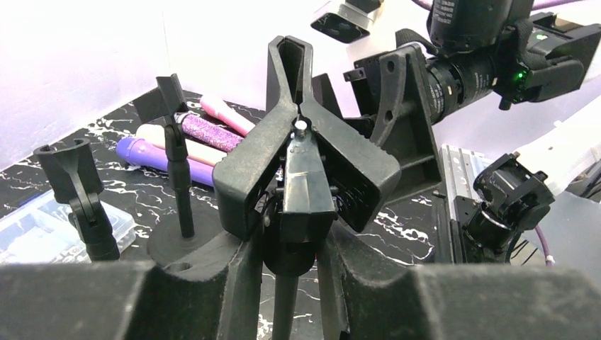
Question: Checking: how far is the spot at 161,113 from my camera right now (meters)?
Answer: 0.301

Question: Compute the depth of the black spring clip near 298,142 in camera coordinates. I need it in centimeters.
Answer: 9.2

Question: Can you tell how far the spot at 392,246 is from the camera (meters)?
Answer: 0.476

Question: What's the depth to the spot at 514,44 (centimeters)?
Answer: 25.7

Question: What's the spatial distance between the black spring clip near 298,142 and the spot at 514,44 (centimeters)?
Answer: 26.8

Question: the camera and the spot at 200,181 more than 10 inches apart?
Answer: Yes.

